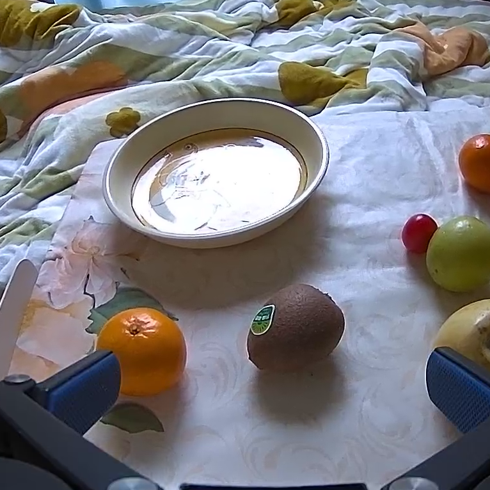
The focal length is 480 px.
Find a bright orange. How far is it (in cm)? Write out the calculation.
Pixel: (146, 341)
Opposite edges: (123, 311), (166, 389)
Apparent size = √((166 - 123)² + (389 - 311)²) = 89 px
Physical size ≈ 5.4 cm
Distance from the camera = focal length × physical size / apparent size = 480 × 5.4 / 89 = 29.1 cm
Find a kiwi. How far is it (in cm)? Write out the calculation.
Pixel: (299, 327)
Opposite edges: (258, 367), (329, 297)
Apparent size = √((329 - 258)² + (367 - 297)²) = 100 px
Physical size ≈ 6.0 cm
Distance from the camera = focal length × physical size / apparent size = 480 × 6.0 / 100 = 28.8 cm
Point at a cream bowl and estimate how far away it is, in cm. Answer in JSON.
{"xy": [213, 174], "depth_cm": 42.8}
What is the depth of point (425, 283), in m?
0.334
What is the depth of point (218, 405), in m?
0.285
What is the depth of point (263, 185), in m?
0.412
